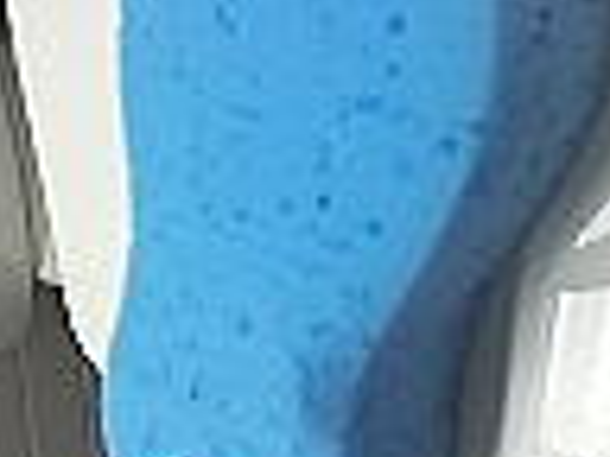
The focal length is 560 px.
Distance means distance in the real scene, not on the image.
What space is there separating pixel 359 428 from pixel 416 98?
79mm

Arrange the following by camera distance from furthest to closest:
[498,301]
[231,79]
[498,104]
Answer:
[498,301]
[231,79]
[498,104]

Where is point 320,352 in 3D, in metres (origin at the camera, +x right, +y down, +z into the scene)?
(0.004, 0.029, 0.128)

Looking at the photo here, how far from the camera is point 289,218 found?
126 millimetres

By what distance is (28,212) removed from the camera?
18.92 inches

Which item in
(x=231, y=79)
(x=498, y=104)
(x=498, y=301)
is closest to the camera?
(x=498, y=104)

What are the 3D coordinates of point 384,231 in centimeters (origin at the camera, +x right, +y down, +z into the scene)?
(1.6, 0.1, 11.2)

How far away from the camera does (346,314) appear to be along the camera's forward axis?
0.122 meters

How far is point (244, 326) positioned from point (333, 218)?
0.141 feet

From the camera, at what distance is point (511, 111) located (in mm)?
103

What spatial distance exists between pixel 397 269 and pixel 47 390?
71.0 centimetres

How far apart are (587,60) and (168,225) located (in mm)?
109

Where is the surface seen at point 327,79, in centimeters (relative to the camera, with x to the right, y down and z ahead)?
(0.4, -3.0, 11.2)

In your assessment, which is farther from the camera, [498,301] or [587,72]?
[498,301]

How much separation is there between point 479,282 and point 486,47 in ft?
0.247

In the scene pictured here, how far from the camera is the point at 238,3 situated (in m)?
0.121

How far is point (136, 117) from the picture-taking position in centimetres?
15.5

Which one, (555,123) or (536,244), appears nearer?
(555,123)

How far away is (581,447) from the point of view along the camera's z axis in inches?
6.13

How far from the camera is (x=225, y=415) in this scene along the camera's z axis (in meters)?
0.155

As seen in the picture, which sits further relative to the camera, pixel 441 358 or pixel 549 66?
pixel 441 358

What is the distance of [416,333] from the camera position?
136 millimetres

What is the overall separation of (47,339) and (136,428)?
56.8cm
